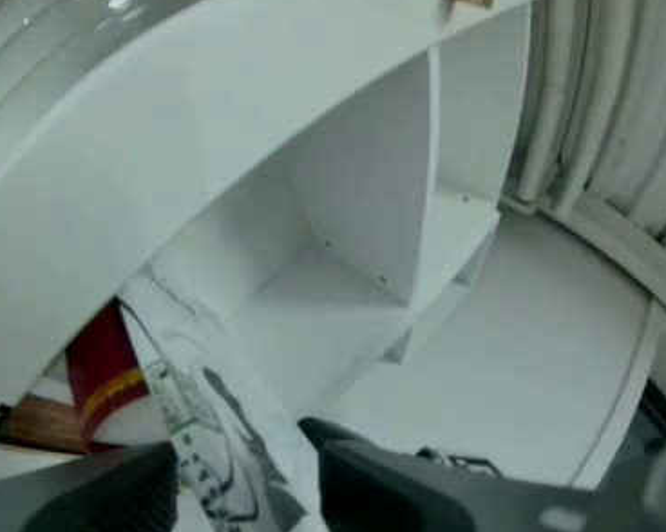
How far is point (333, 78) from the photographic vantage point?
13.0 centimetres

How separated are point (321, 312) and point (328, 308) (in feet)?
0.047

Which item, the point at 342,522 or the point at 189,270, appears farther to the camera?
the point at 189,270

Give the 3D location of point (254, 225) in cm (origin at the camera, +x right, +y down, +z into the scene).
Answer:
(-12.9, -7.2, 45.2)

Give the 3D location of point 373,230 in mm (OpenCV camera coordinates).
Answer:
(57, -50, 404)

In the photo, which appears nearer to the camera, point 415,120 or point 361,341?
point 415,120

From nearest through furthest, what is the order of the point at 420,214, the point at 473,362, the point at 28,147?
the point at 28,147 → the point at 420,214 → the point at 473,362

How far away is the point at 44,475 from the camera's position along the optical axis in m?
0.026

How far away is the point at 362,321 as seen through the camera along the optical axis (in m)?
0.472

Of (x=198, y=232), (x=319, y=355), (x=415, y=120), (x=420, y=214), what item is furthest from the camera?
(x=319, y=355)

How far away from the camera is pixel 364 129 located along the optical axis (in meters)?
0.275

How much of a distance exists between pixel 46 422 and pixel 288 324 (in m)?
0.601

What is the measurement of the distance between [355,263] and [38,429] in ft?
2.583

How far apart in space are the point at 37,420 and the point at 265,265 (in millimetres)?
624

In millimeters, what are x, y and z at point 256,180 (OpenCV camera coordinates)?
(-113, -136, 412)

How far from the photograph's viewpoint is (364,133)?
0.278m

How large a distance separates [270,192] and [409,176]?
0.787ft

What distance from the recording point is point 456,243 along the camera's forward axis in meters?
0.550

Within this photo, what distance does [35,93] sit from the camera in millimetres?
124

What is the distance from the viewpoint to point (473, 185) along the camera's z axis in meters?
0.601

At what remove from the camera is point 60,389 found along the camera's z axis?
33.2 cm

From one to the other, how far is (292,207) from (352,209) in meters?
0.134

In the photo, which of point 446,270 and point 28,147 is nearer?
point 28,147
